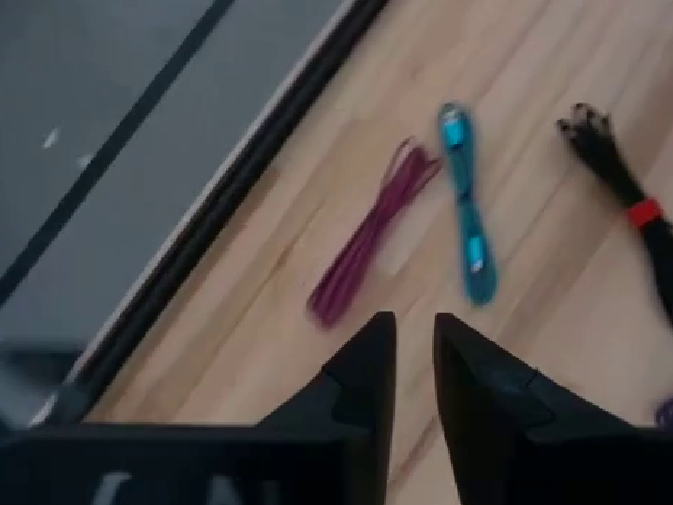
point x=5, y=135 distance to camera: 69.5 inches
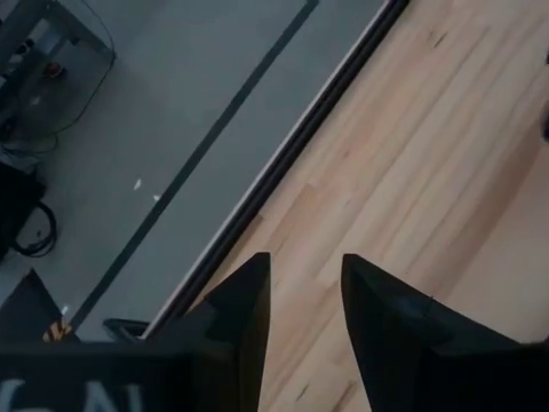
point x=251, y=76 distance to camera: 76.3 inches
